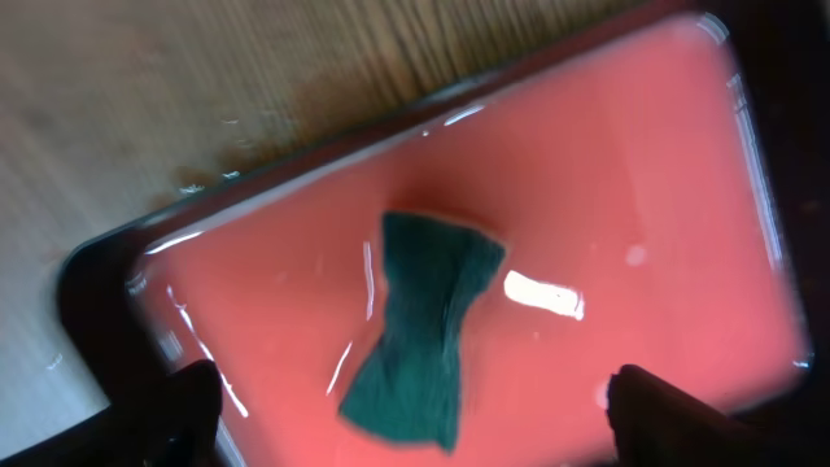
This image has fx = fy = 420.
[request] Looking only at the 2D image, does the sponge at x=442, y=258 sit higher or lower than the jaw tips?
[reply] higher
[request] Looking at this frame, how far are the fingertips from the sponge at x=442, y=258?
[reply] 63 millimetres
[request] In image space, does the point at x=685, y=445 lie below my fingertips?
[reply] yes
